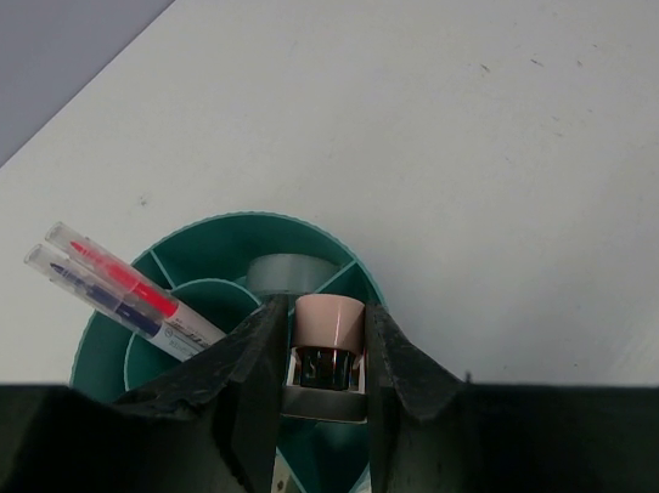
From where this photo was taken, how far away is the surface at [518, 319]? Depth: 276mm.
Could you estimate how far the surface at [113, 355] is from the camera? 237mm, roughly.
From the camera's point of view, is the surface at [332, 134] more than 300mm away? yes
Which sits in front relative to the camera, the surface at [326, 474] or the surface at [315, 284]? I'd say the surface at [326, 474].
